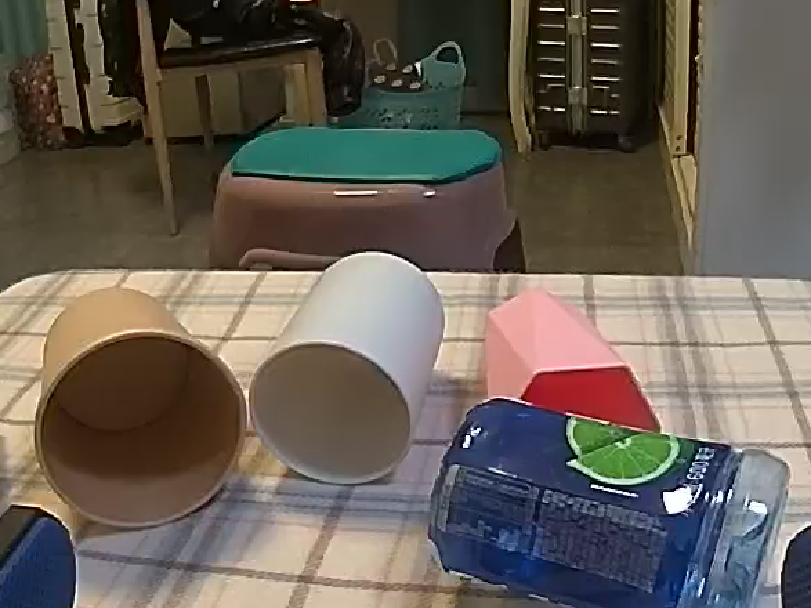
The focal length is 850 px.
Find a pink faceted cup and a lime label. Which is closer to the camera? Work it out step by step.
Pink faceted cup: pixel (565, 375), depth ≈ 31.8 cm
Lime label: pixel (614, 540), depth ≈ 24.4 cm
Depths: 24.4 < 31.8
Closer to the camera: lime label
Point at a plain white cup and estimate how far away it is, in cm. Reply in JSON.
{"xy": [347, 382], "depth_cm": 34.2}
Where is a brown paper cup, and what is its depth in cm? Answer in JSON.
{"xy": [137, 409], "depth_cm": 39.7}
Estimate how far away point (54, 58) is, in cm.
278.6
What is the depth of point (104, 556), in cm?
31.8
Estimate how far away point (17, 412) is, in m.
0.419
